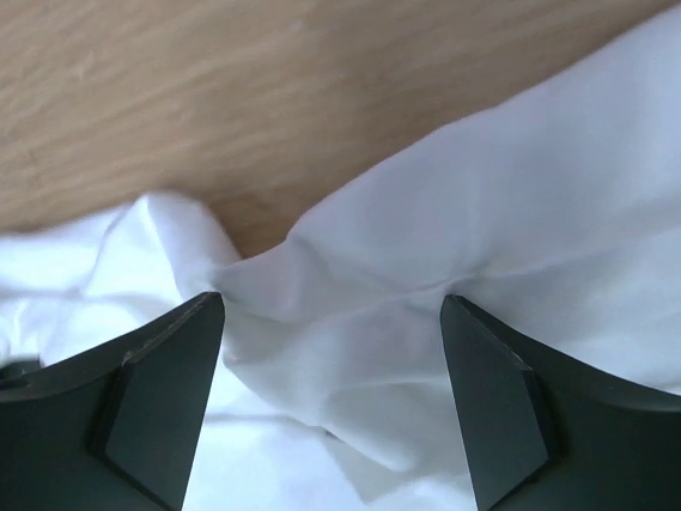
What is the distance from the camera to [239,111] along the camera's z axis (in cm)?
16.2

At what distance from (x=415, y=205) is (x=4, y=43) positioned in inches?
7.74

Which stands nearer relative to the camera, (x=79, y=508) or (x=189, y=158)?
(x=79, y=508)

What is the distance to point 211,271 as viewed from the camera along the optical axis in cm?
15.9

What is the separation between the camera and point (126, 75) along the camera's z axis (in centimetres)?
17.8

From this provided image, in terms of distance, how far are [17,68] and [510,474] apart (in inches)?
9.49

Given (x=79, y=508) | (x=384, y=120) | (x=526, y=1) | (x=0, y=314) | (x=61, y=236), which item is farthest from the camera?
(x=0, y=314)

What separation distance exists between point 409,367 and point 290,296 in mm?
44

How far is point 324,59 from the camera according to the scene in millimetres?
144

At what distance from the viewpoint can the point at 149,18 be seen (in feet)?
0.54

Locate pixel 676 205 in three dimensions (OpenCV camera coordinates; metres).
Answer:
(0.080, -0.012, 0.110)

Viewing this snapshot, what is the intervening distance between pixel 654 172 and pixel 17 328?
11.41 inches

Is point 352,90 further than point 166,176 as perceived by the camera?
No

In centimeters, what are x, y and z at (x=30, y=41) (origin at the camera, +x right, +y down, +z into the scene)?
(-13.1, -9.0, 19.3)

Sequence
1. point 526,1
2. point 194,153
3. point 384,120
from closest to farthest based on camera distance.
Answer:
point 526,1, point 384,120, point 194,153

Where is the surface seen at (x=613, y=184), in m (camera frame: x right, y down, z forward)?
(0.066, -0.017, 0.112)

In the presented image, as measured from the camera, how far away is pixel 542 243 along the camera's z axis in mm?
121

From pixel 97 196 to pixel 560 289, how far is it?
188mm

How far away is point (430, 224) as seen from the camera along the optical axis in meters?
0.13

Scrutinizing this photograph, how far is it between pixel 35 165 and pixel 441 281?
19.6cm

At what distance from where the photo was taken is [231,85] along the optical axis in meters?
0.16

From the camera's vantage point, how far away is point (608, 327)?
4.82 inches

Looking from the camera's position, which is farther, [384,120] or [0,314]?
[0,314]
